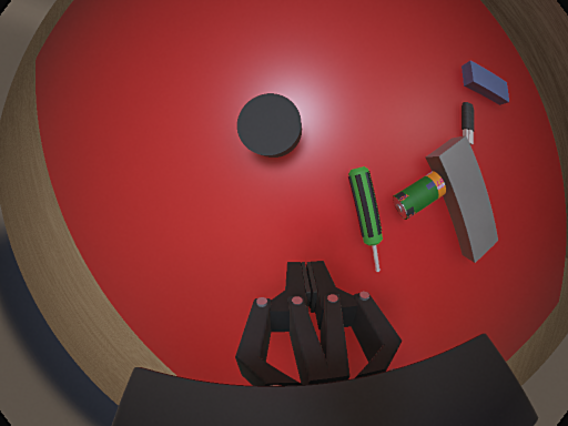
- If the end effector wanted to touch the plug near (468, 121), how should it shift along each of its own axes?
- right by 18.8 centimeters, up by 10.9 centimeters, forward by 7.6 centimeters
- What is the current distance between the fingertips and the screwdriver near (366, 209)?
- approximately 9.0 centimeters
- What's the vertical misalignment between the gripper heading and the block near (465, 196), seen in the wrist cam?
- up by 3.2 centimeters
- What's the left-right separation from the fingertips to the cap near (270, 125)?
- left by 2.1 centimeters
